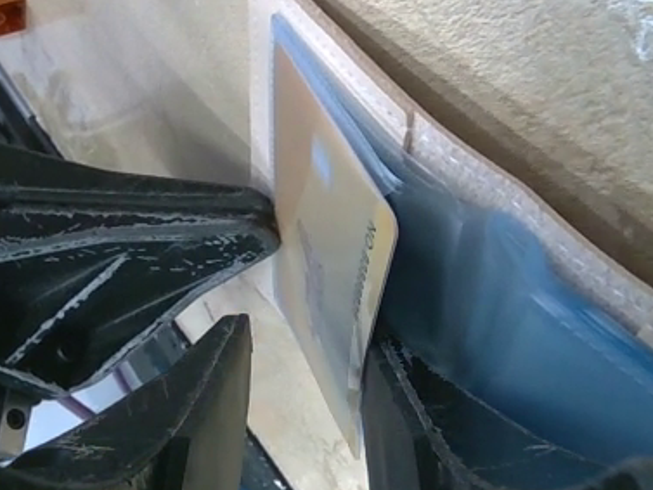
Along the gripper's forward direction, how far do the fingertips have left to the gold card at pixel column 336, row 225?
10 millimeters

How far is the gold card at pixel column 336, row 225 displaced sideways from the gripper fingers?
right 8 millimeters

